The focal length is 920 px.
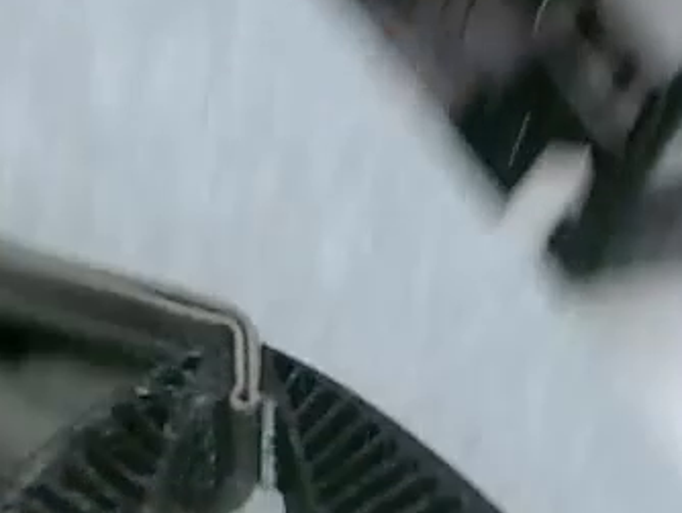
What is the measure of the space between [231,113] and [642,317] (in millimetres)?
728

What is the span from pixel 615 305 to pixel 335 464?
102.0 centimetres

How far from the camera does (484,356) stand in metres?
0.47

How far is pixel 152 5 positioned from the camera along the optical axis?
0.41m

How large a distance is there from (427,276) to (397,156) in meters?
0.06

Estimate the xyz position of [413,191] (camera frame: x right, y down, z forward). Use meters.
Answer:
(0.037, -0.033, 0.470)

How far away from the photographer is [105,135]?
384 millimetres

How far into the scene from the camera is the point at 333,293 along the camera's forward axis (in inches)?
16.95

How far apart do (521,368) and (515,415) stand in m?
0.03

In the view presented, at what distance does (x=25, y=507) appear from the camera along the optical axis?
0.313ft

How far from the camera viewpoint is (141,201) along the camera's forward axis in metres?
0.39

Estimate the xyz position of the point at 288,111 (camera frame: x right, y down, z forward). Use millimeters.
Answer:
(-25, -69, 438)

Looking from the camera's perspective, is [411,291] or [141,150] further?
[411,291]

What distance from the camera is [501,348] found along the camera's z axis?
479 millimetres

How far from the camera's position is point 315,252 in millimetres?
430

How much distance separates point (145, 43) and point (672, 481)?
0.37m

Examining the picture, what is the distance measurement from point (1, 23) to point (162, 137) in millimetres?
80

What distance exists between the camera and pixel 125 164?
1.268 ft

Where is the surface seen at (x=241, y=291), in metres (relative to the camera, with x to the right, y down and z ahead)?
(-0.043, 0.015, 0.404)
